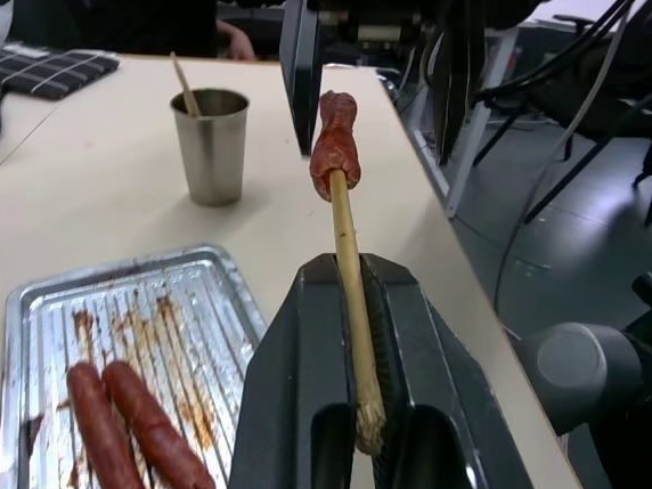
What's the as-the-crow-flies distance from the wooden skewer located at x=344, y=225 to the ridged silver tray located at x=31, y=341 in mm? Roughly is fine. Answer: Roughly 240 millimeters
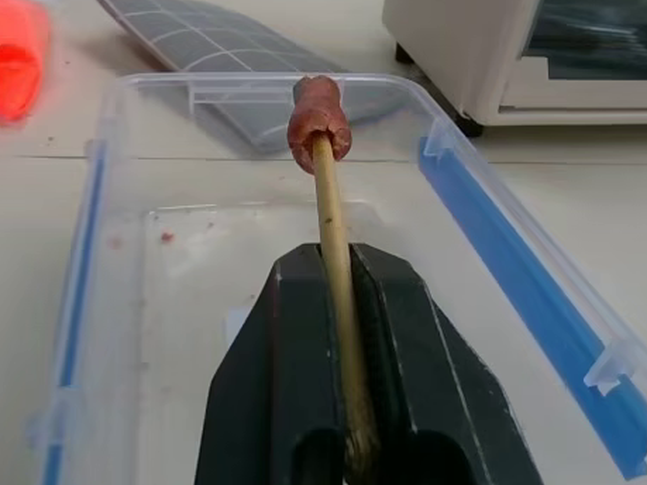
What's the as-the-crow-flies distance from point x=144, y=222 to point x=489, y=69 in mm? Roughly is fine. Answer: Roughly 195 millimeters
